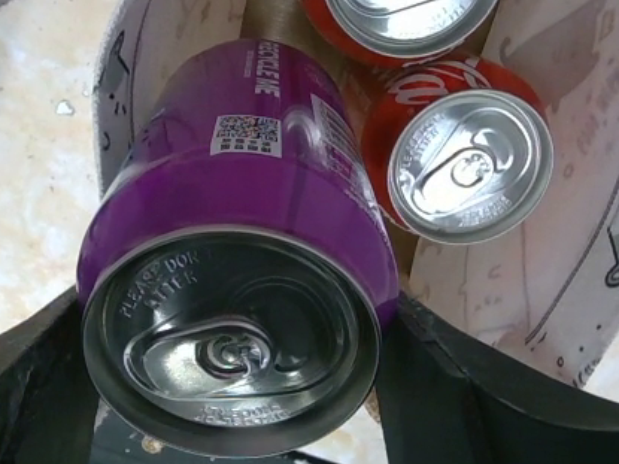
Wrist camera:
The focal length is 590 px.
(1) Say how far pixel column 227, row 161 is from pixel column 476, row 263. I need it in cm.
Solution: 16.5
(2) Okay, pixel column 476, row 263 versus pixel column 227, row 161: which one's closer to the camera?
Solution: pixel column 227, row 161
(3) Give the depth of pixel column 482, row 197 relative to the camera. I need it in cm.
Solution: 19.8
